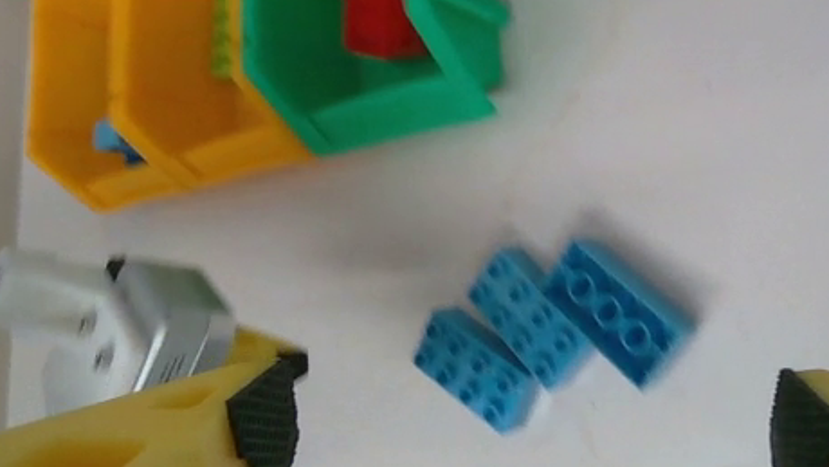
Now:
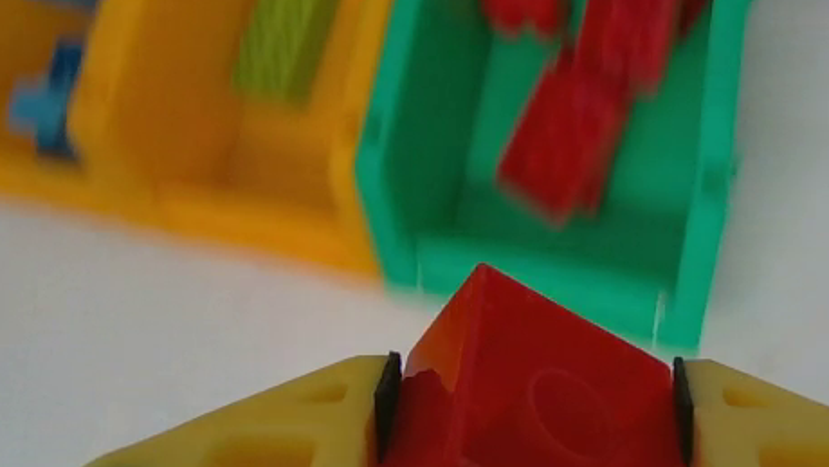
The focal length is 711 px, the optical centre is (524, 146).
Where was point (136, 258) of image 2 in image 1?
[203, 218]
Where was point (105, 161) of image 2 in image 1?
[138, 140]
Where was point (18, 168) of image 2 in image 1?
[111, 177]
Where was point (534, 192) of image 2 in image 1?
[369, 48]
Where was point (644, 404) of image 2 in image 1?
on the gripper
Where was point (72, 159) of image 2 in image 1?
[143, 163]
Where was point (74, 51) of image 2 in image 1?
hidden
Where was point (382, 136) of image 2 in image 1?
[251, 42]
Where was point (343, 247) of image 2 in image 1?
[277, 135]
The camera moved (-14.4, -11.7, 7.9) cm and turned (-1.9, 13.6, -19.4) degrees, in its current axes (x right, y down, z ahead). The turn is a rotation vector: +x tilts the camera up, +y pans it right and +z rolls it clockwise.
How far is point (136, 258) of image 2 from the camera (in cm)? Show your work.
Match in image 1: (203, 218)
Lens distortion: small
Corrected for the turn = (203, 218) rotated by (1.9, -13.6, 19.4) degrees = (-29, 45)
Disparity in y = 45 - 258 = -213 px
Pixels from centre = 45 - 146 = -101 px
Depth = (focal length * move down - pixels from centre * move ahead) / disparity = (711 * (-11.7) - (-101) * 7.9) / (-213) = (-8318.7 - (-797.9)) / (-213) = -7520.8 / (-213) = 35.3 cm
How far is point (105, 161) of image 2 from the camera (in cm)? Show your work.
Match in image 1: (138, 140)
Lens distortion: small
Corrected for the turn = (138, 140) rotated by (1.9, -13.6, 19.4) degrees = (-82, -70)
Disparity in y = -70 - 161 = -231 px
Pixels from centre = -70 - 146 = -216 px
Depth = (focal length * move down - pixels from centre * move ahead) / disparity = (711 * (-11.7) - (-216) * 7.9) / (-231) = (-8318.7 - (-1706.4)) / (-231) = -6612.3 / (-231) = 28.6 cm
